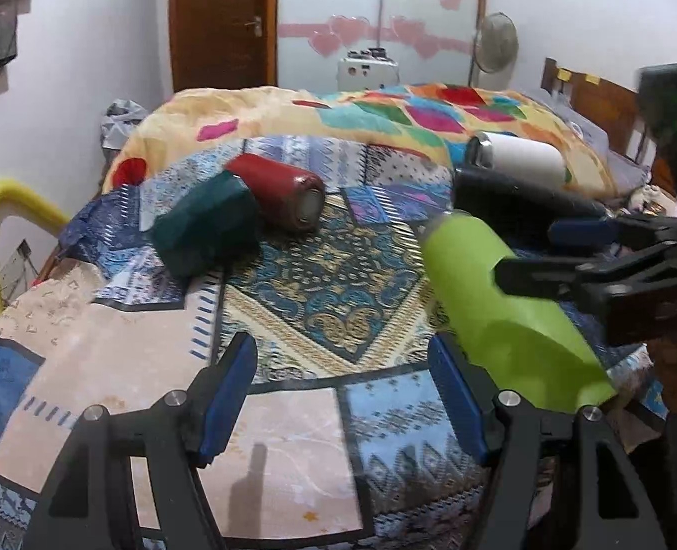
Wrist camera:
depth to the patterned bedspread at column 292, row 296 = 9.0 inches
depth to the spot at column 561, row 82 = 42.0 inches
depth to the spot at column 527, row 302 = 5.5 inches
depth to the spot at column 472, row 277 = 6.6 inches
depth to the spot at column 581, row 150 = 29.7 inches
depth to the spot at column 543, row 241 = 11.1 inches
